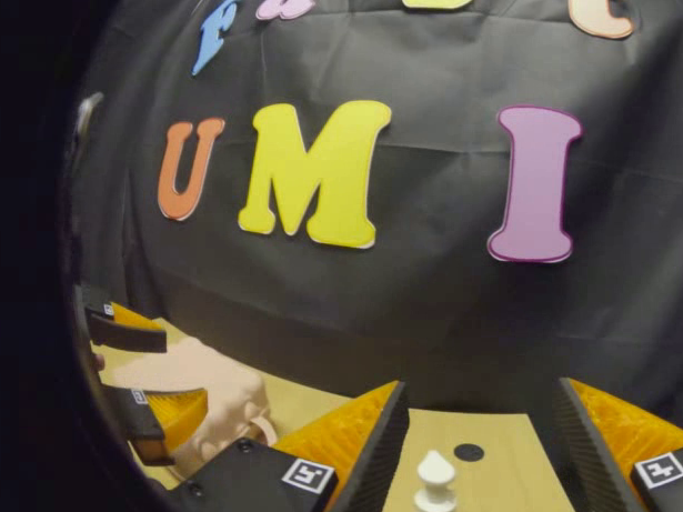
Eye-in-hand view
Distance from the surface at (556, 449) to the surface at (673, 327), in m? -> approx. 0.416 m
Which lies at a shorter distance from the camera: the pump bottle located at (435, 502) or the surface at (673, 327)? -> the pump bottle located at (435, 502)
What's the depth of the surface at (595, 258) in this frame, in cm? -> approx. 55.7 cm
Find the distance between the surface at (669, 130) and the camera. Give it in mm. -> approx. 483 mm
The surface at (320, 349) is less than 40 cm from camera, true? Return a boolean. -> false
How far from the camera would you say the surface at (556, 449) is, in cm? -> approx. 60.9 cm
